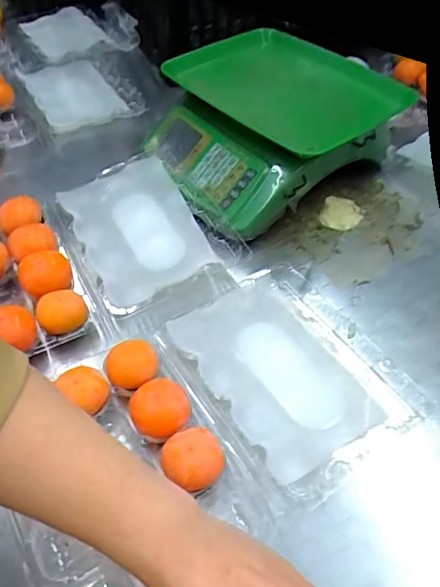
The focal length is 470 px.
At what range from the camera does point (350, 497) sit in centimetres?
38.8

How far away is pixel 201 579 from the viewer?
240 millimetres

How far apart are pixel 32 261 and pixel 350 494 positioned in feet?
1.267

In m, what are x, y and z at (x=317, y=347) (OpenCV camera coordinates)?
(0.102, 0.057, 0.489)

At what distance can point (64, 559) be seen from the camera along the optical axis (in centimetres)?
36.5

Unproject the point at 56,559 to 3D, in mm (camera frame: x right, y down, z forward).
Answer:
(-126, 205, 361)

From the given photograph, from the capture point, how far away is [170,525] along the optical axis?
0.800 feet

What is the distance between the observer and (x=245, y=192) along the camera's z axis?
1.853 ft

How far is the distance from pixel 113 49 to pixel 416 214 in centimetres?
71.3

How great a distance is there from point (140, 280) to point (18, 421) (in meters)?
0.323

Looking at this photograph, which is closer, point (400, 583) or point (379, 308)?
point (400, 583)

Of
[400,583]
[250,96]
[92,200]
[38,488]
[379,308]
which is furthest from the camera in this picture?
[250,96]

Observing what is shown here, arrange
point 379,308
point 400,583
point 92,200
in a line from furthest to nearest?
point 92,200
point 379,308
point 400,583

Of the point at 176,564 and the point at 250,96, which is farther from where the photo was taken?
the point at 250,96

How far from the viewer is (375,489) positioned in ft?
1.284

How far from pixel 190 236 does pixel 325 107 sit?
0.225 metres

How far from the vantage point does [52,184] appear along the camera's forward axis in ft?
2.460

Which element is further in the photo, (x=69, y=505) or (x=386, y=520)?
(x=386, y=520)

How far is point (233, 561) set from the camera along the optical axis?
0.254m

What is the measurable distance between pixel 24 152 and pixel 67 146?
0.085 meters

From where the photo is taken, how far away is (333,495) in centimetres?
38.8

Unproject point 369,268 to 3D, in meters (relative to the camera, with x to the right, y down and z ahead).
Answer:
(0.180, -0.030, 0.561)

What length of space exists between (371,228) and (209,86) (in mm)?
338
